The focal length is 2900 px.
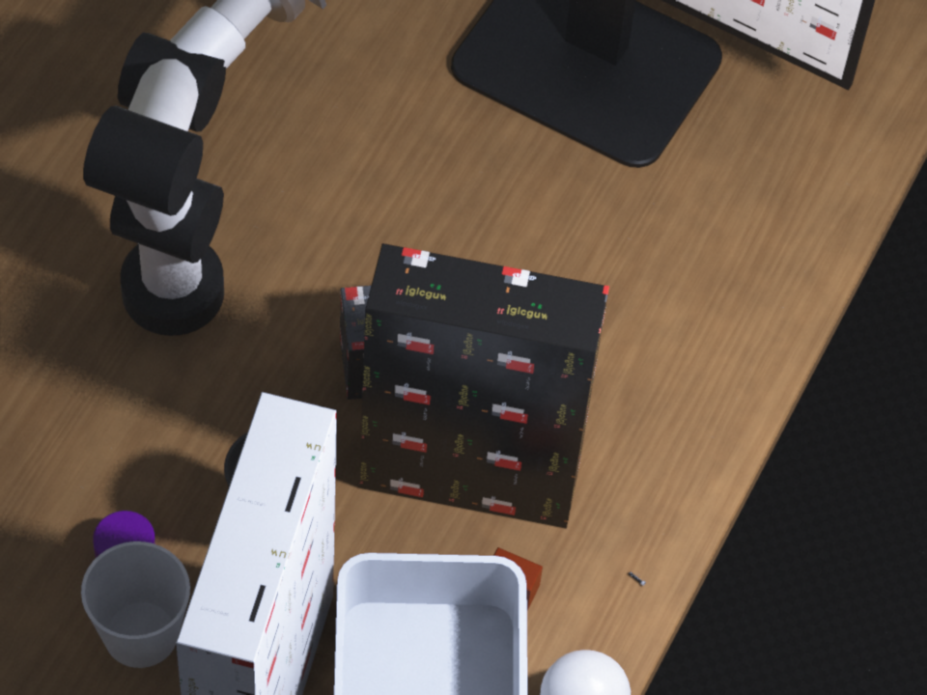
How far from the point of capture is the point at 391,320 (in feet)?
7.384

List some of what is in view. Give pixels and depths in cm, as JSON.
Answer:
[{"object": "cup", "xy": [136, 601], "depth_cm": 242.6}]

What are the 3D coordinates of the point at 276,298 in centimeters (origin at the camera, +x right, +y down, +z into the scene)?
(-16.7, -4.4, 259.1)

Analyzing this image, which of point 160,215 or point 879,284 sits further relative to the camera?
point 879,284

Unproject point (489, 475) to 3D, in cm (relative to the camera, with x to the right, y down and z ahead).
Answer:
(2.1, 10.7, 243.1)

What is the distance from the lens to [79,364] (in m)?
2.547

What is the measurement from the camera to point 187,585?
234.9 centimetres

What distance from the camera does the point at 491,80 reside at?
2.713 m

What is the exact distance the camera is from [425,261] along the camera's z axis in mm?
2267

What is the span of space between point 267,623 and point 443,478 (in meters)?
0.398

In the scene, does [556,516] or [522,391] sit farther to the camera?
[556,516]

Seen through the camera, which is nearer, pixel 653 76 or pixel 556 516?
pixel 556 516

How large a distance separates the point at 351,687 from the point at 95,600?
8.76 inches

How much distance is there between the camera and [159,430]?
251.7 cm

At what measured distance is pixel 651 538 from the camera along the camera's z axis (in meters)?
2.484

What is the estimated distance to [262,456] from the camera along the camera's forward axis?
2.148 metres

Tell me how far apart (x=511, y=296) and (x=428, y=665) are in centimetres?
34.8

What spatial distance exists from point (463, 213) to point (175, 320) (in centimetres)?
29.1
